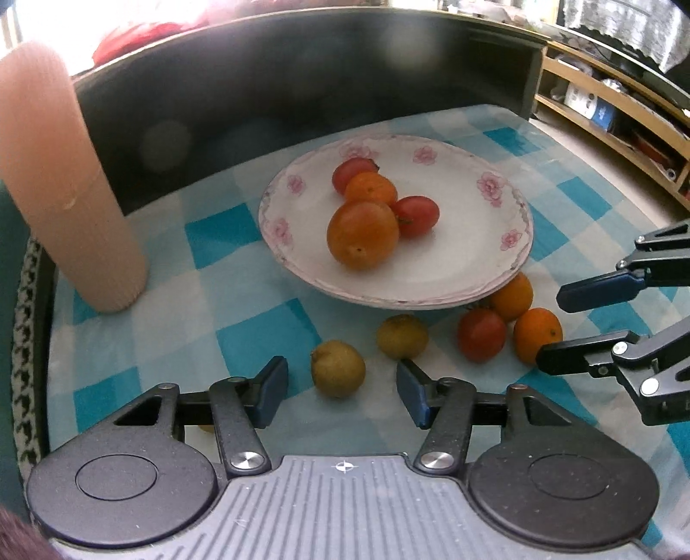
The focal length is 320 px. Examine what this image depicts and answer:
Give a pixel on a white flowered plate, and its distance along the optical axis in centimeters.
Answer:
(466,267), 18.9 centimeters

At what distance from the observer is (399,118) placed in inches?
12.32

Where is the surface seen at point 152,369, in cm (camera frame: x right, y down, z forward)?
(-11.1, 4.5, 15.9)

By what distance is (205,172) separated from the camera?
0.26 m

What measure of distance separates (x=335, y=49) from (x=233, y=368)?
263mm

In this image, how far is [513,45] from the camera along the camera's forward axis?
0.28 meters

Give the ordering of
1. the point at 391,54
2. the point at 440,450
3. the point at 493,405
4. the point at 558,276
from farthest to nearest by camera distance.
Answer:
the point at 391,54, the point at 558,276, the point at 493,405, the point at 440,450

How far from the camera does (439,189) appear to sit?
0.24m

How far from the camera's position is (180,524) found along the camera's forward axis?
38 millimetres

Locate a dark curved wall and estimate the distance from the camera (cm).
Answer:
[301, 77], 23.3 cm

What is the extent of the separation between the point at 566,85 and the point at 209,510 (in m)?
1.51

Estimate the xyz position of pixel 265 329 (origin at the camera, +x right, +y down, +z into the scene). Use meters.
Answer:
(-0.045, 0.022, 0.177)

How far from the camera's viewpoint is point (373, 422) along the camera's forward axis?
14.5 centimetres

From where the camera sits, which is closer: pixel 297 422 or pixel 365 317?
pixel 297 422

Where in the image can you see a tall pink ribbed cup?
(64,181)

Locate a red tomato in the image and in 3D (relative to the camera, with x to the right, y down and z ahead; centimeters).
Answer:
(481, 335), at (6.8, 2.2, 15.0)

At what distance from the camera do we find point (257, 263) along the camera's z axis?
20.7cm

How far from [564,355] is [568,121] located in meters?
1.49

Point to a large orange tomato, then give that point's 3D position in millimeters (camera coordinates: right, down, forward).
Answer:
(362, 234), at (9, -30, 168)

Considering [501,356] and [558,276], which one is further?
[558,276]

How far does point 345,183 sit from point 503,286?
0.13m

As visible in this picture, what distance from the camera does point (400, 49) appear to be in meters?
0.25
